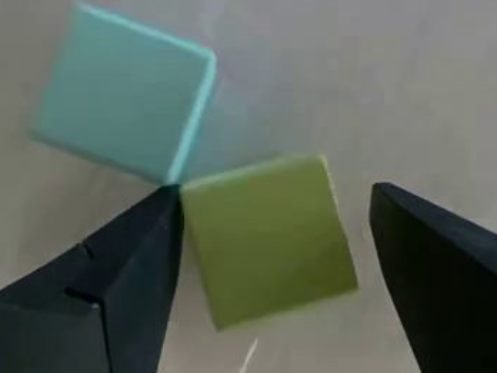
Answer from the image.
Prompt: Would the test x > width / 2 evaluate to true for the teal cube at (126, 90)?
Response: No

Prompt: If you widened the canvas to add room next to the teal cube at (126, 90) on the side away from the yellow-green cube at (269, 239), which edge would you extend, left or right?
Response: Left

